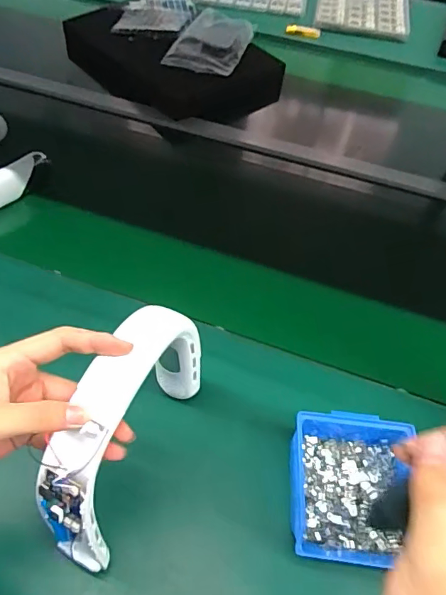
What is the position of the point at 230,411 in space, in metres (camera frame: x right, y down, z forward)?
(0.008, 0.135, 0.537)

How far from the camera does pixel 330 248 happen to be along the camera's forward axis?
1.711m

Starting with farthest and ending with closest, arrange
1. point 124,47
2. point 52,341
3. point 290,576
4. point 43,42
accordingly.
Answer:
point 43,42, point 124,47, point 290,576, point 52,341

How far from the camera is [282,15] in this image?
1272 millimetres

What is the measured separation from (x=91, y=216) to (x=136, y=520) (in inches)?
18.70

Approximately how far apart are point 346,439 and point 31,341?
356mm

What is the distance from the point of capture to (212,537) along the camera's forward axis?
1.504ft

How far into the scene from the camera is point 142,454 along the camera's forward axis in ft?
1.658

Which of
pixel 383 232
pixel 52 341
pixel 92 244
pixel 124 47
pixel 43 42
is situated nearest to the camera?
pixel 52 341

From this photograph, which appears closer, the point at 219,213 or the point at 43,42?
the point at 43,42

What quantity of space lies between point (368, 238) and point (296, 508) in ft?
4.319

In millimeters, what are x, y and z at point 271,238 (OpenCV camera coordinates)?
(181, -219, 1786)

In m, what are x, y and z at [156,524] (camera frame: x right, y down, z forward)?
(-0.070, 0.238, 0.465)

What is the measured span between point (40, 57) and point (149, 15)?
33.4 centimetres

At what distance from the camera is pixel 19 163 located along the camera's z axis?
72.5cm

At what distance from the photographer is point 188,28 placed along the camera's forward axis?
1041 millimetres

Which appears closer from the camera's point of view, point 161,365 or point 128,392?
point 128,392

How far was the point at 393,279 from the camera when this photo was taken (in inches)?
61.87

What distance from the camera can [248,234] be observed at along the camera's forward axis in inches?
70.56

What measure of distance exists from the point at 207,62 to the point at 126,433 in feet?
2.852

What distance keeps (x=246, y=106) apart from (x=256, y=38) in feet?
0.858

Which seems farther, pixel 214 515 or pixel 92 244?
pixel 92 244

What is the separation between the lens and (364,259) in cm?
164.4
